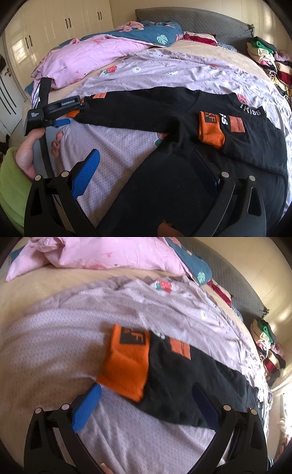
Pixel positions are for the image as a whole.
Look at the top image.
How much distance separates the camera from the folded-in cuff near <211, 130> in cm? 20.0 centimeters
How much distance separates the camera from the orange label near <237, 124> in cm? 20.4 centimeters
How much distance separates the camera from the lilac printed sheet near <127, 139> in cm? 22.5 centimeters
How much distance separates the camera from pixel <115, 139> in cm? 22.5 centimeters
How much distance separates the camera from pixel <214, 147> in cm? 18.1 centimeters
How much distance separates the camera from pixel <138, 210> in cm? 12.8 centimeters
